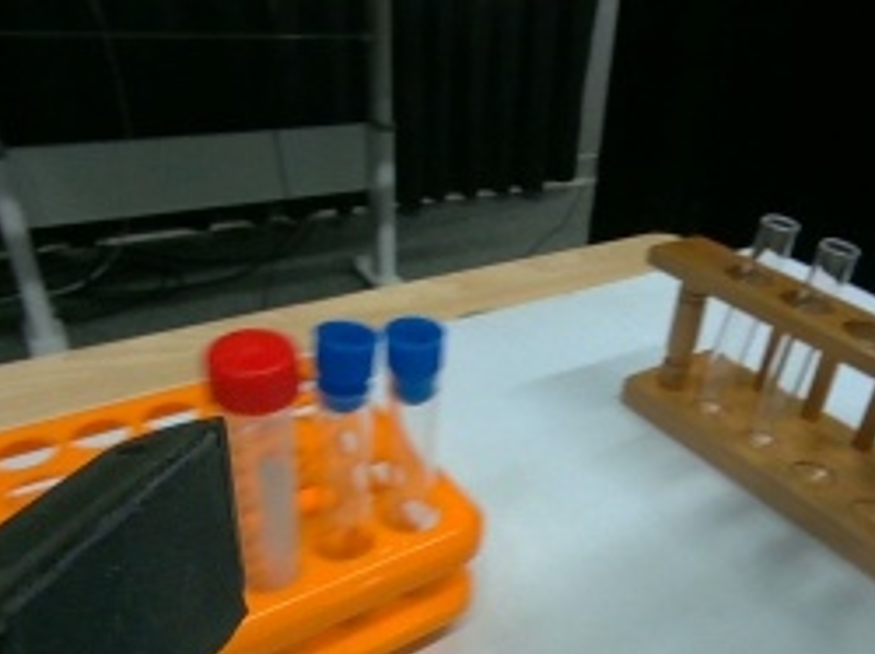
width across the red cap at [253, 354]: 18 mm
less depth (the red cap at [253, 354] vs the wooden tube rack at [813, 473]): the red cap
